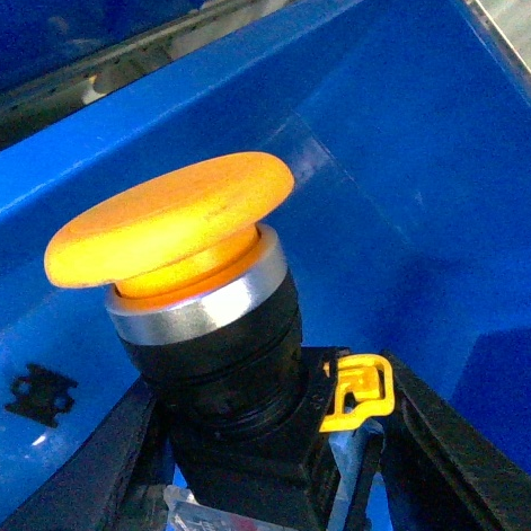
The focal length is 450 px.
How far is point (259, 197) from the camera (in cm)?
7.1
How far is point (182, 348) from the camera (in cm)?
7.0
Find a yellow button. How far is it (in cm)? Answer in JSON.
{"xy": [173, 231], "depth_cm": 6.4}
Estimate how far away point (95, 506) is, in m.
0.061
